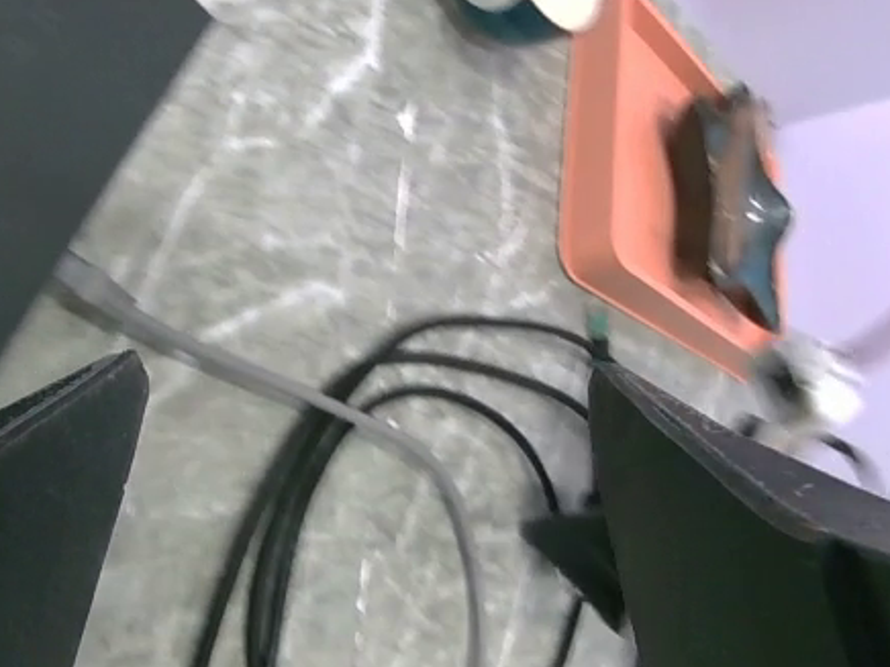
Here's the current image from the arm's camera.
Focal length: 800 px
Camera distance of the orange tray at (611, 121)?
21.4 inches
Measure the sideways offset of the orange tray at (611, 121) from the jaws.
5.9 inches to the right
